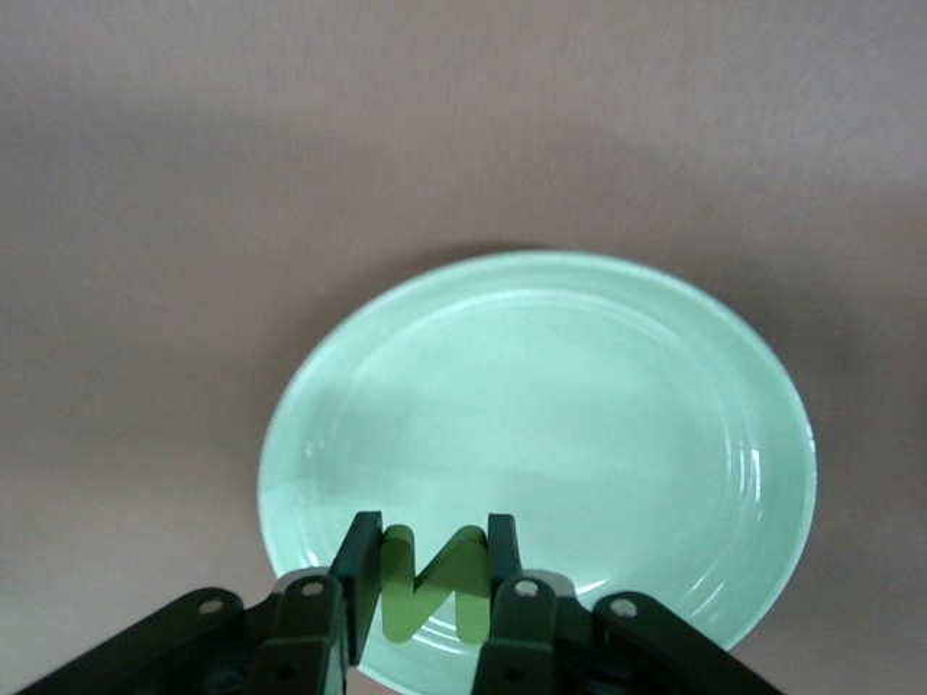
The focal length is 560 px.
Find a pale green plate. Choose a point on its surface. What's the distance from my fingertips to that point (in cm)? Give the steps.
Where the fingertips would meet: pixel (432, 565), depth ≈ 16.4 cm
Pale green plate: pixel (577, 394), depth ≈ 20.6 cm
Ahead = object depth - fingertip depth = 20.6 - 16.4 = 4.2 cm
Right of the fingertips ≈ 5.0 cm
Down from the fingertips ≈ -4.7 cm
Distance = sqrt(ahead^2 + right^2 + down^2) = sqrt(4.2^2 + 5.0^2 + (-4.7)^2) = 8.0 cm
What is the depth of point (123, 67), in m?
0.17
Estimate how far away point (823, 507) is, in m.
0.23
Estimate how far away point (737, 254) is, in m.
0.19
